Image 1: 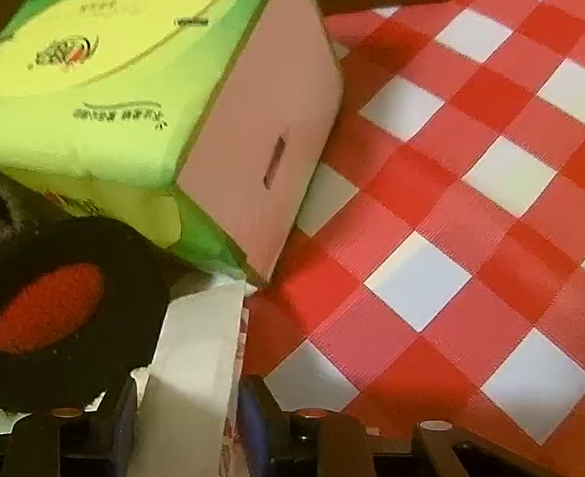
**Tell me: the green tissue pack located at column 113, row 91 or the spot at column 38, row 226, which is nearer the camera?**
Pretty sure it's the green tissue pack located at column 113, row 91.

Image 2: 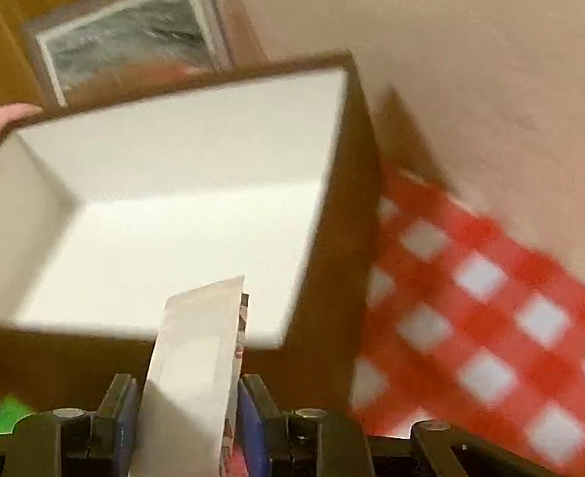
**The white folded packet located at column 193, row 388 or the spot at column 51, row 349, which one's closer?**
The white folded packet located at column 193, row 388, by the look of it.

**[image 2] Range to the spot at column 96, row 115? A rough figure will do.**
Roughly 473 mm from the viewpoint.

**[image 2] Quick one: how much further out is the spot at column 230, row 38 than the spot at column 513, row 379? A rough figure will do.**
About 312 mm.

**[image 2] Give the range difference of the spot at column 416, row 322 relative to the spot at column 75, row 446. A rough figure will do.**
About 263 mm further away.

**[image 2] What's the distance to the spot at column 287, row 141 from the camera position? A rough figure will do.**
That's 456 mm.

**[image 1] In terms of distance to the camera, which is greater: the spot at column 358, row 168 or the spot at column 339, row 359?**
the spot at column 358, row 168

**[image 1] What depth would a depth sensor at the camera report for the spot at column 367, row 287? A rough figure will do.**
200 mm or so.

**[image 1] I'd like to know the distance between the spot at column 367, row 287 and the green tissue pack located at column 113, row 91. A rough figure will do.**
They're about 108 mm apart.

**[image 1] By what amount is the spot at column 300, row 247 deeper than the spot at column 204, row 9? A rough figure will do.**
Roughly 51 mm.

